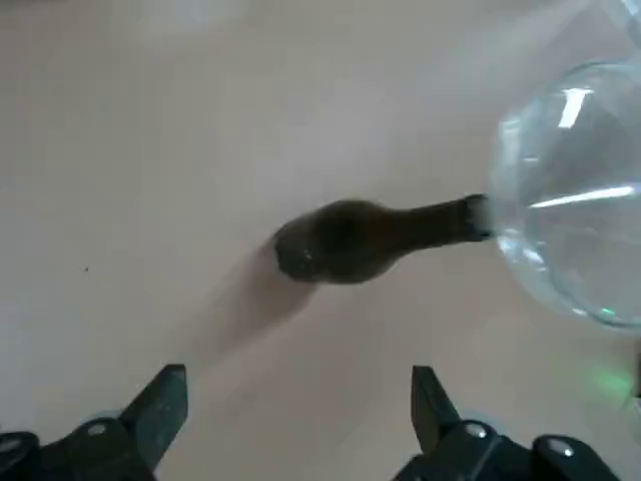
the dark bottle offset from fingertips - Right by 2.6 cm / up by 2.9 cm / forward by 19.4 cm
